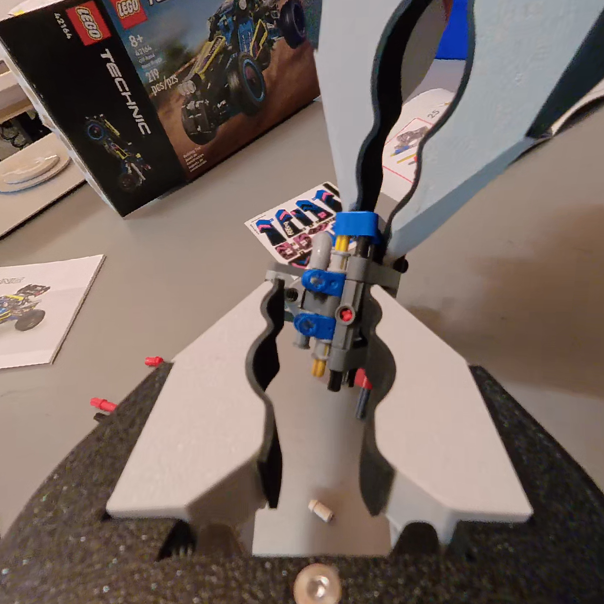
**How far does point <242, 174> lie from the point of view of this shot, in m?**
0.366 metres

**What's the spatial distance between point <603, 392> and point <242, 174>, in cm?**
32.0 centimetres

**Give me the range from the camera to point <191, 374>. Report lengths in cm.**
9.2 centimetres

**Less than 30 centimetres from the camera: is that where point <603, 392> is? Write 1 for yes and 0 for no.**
1

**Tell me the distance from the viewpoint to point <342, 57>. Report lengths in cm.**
10.8 centimetres

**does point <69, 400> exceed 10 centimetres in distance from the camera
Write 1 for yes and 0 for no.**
1

